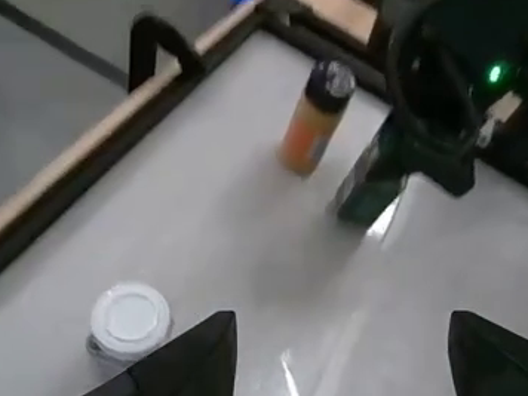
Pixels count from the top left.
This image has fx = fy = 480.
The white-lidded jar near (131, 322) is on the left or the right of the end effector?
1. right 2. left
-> 2
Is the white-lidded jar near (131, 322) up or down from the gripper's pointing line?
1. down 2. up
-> 1
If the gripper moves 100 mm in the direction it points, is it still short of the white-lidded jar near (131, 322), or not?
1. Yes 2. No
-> 1
